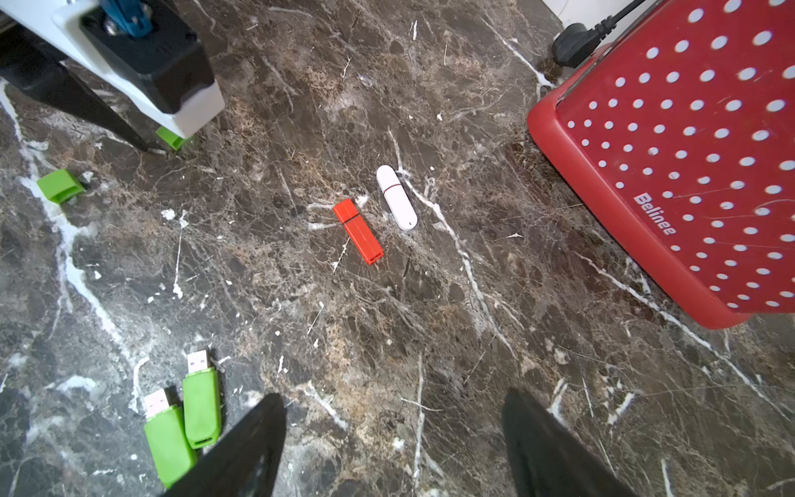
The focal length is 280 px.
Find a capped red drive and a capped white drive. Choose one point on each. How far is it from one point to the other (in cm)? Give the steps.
Capped red drive: pixel (357, 230), depth ~ 23.4 cm
Capped white drive: pixel (396, 198), depth ~ 24.7 cm
Offset across the image ~ 4.2 cm
Depth offset = 24.7 - 23.4 = 1.3 cm
Total distance = sqrt(offset across the image**2 + depth offset**2) = sqrt(4.2**2 + 1.3**2) = 4.4 cm
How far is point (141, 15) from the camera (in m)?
0.12
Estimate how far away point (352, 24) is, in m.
0.29
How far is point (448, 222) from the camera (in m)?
0.26
